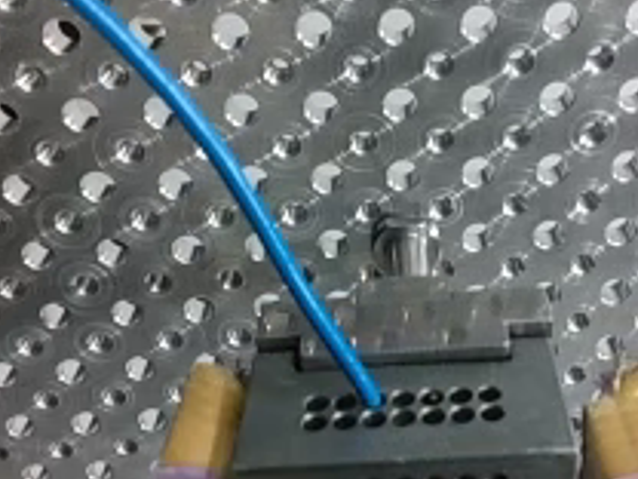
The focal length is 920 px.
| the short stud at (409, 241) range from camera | 246 millimetres |
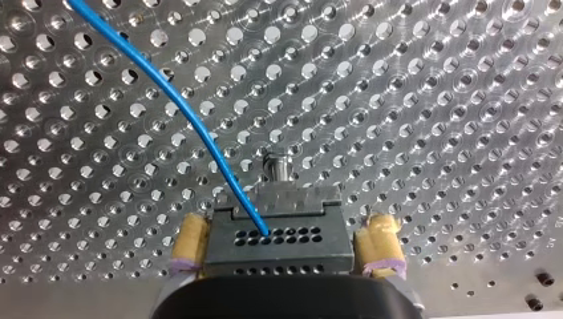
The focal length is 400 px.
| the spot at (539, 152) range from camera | 257 millimetres |
